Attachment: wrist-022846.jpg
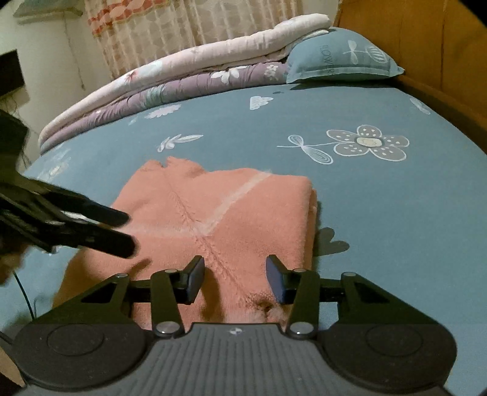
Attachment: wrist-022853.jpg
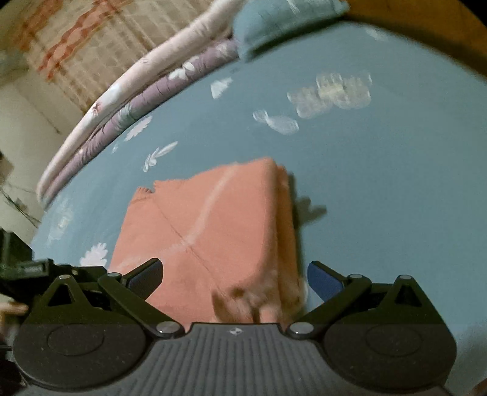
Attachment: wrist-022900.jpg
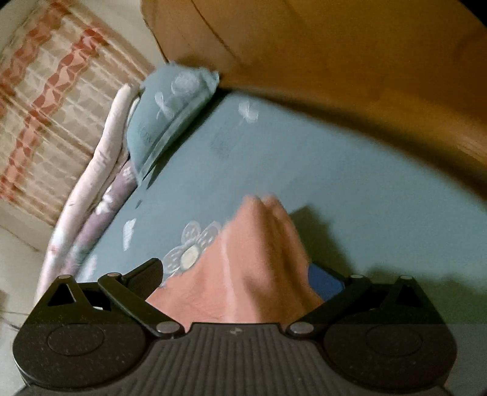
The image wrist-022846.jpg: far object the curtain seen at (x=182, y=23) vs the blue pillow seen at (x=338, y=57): The curtain.
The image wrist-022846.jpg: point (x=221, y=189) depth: 0.234 meters.
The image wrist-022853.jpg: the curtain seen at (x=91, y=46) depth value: 1.567 meters.
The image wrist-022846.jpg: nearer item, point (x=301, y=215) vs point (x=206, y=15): Point (x=301, y=215).
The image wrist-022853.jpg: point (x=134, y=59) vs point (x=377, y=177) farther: Point (x=134, y=59).
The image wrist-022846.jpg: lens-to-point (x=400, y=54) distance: 0.494 meters.
